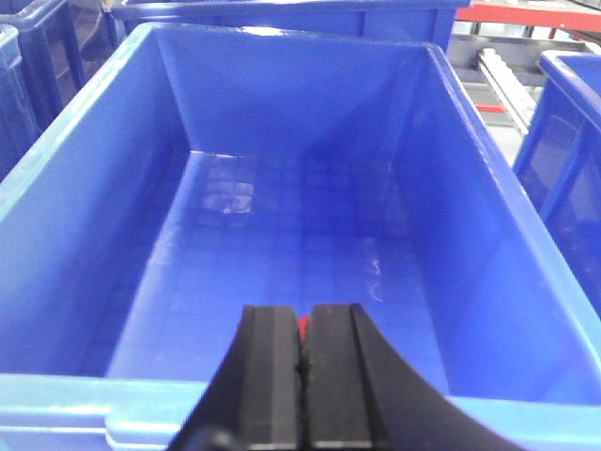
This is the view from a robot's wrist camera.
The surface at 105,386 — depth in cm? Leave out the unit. 20.0
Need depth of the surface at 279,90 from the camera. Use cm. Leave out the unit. 58.8
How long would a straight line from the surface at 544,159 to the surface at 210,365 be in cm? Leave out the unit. 47.4
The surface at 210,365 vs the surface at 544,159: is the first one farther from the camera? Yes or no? no
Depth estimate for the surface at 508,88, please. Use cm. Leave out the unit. 93.7
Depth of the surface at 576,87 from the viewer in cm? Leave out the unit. 50.2
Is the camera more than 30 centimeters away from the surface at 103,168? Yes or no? yes
